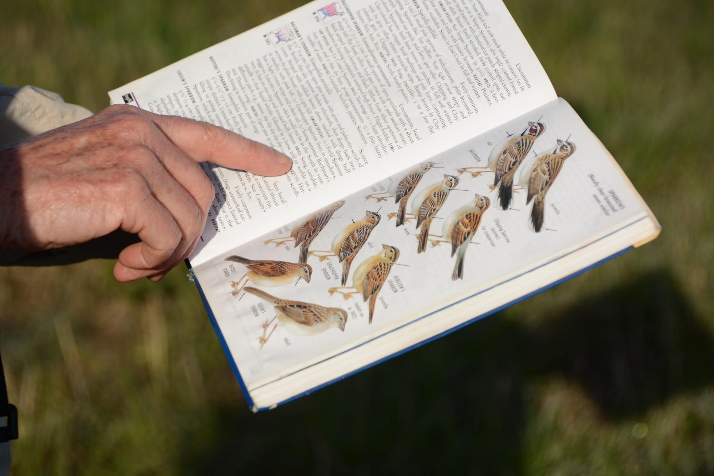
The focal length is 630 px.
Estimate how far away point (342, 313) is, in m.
0.273
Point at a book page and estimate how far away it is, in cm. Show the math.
Pixel: (419, 253)
Edge pixels: (219, 324), (612, 160)
Span in pixels = sqrt((612 - 219)^2 + (324 - 160)^2) = 426 px
True span: about 19.0 cm
Distance from the camera = focal length * true span / span in pixels = 630 * 19.0 / 426 = 28.1 cm
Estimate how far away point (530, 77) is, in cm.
31.1
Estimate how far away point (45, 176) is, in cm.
24.6
